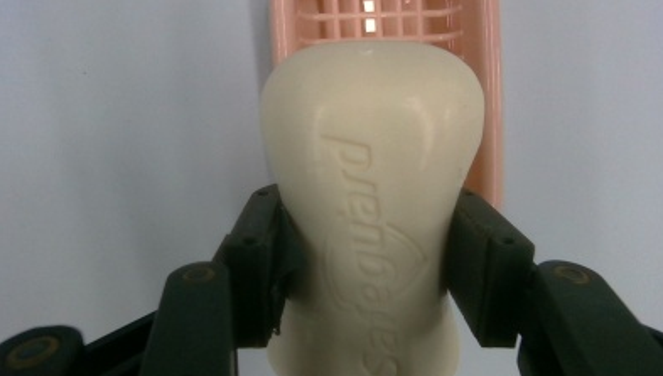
Is point x=397, y=250 nearer to the point the photo was taken from than point x=177, y=90?
A) No
B) Yes
=> B
How far into the scene is point x=631, y=17, counting from the camera?
A) 0.18 m
B) 0.33 m
=> A
Quick one: depth of point x=571, y=117?
A) 0.37 m
B) 0.18 m
=> B
What distance is point x=513, y=69 from the camera at?
A) 0.38 m
B) 0.17 m
=> B
